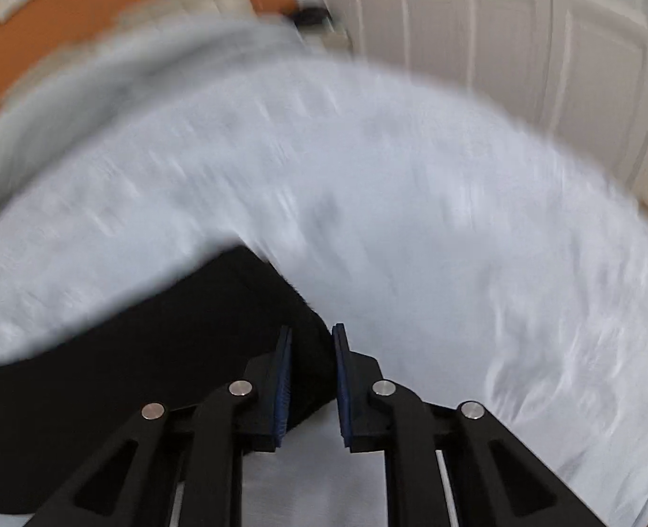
<question>Say the depth of the pants seen at (125, 374). Reply in plain English.</question>
<answer>I'd estimate 14.5 cm.</answer>
<question>I want to know how far the pants seen at (125, 374) is from the point at (356, 89). Reply in plain English.</question>
<answer>Roughly 48.8 cm.</answer>
<question>Need depth of the point at (168, 346) from the camera. Reply in plain English.</question>
<answer>15.6 cm from the camera.</answer>
